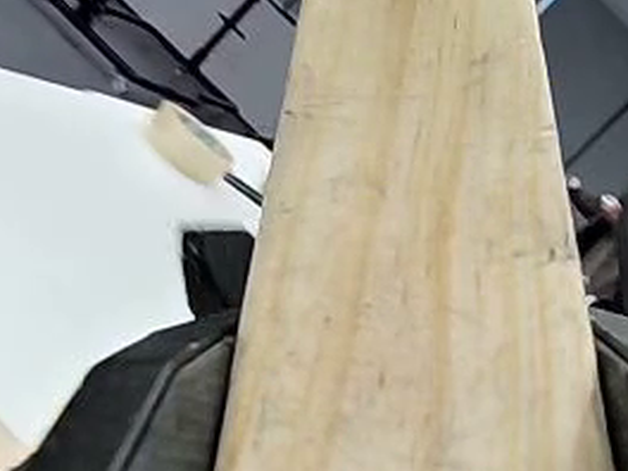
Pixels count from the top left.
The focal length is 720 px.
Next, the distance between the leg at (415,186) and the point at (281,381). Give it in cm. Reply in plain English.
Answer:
The estimated distance from the point at (281,381) to the leg at (415,186) is 3.3 cm.
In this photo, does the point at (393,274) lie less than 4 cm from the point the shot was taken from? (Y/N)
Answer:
N
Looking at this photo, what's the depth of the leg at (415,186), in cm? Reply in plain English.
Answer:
The estimated depth of the leg at (415,186) from the camera is 9.7 cm.
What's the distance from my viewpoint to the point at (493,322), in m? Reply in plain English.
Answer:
The estimated depth of the point at (493,322) from the camera is 0.082 m.
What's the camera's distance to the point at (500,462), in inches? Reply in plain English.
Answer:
Along the camera's viewing axis, the point at (500,462) is 2.8 in out.
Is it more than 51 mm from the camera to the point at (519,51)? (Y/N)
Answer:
Y
